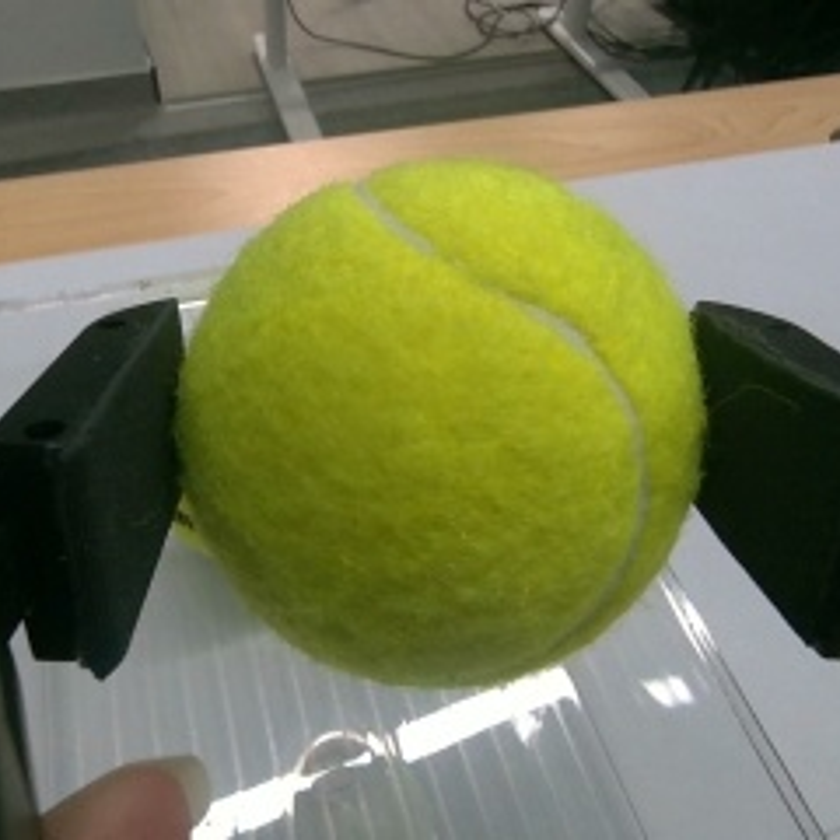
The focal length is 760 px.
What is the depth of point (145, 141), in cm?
156.4
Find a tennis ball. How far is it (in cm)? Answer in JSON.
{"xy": [439, 425], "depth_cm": 8.0}
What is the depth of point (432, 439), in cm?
8.0
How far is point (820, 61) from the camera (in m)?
1.531
